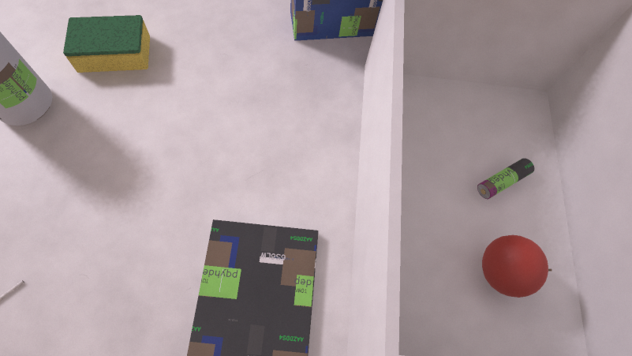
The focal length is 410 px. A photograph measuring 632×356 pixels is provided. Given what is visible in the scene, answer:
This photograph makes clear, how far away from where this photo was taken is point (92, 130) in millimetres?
496

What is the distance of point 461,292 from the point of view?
17.56 inches

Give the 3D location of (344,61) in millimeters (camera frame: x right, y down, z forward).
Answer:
(39, -162, 567)

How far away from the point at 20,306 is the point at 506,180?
54.8cm

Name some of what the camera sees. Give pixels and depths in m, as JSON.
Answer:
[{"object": "sponge", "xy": [107, 43], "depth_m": 0.504}, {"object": "battery", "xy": [505, 178], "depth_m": 0.483}]

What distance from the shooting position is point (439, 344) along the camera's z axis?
422mm

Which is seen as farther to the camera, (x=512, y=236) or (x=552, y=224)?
(x=552, y=224)

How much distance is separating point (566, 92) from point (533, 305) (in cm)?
27.0

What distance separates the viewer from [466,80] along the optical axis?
0.563m

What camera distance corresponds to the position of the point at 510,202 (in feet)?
1.622

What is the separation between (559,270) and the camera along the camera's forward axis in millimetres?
464

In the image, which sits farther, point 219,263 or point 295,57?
point 295,57

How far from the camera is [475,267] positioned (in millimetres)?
458

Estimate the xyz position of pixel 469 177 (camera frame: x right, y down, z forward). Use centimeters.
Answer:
(18.7, -0.1, 50.4)

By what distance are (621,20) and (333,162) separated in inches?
13.50

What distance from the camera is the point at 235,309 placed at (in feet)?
1.352

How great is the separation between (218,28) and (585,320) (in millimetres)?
574

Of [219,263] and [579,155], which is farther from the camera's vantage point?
[579,155]
